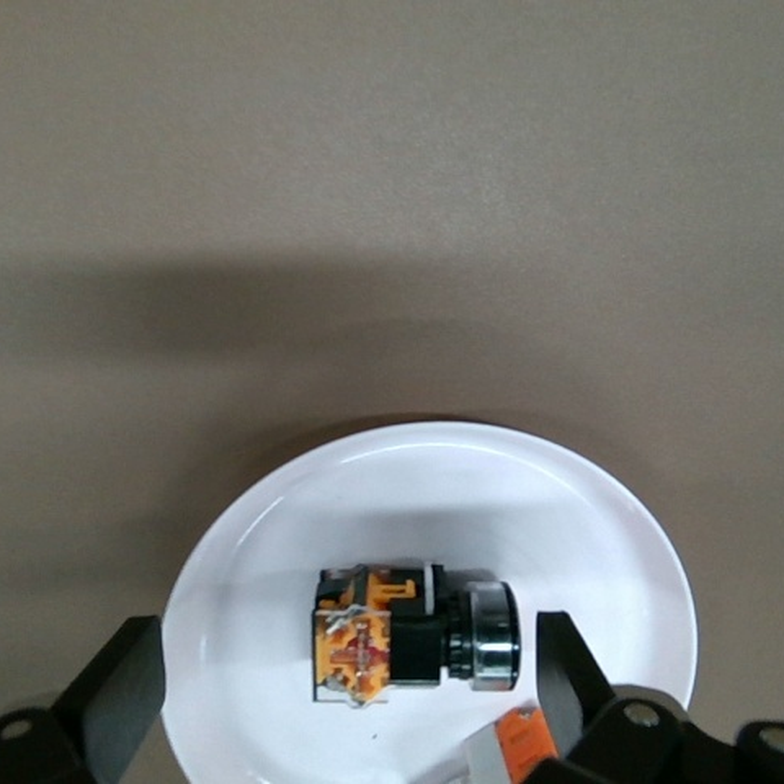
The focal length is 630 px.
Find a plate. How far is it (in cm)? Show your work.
Pixel: (502, 502)
Edge pixels: (169, 602), (691, 602)
Size in pixels = 691 - 169 = 522 px
Actual size ≈ 17.8 cm
Distance = focal length × actual size / size in pixels = 630 × 17.8 / 522 = 21.5 cm
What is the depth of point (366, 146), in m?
0.191
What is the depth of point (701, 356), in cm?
21.4
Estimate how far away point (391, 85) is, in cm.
18.7
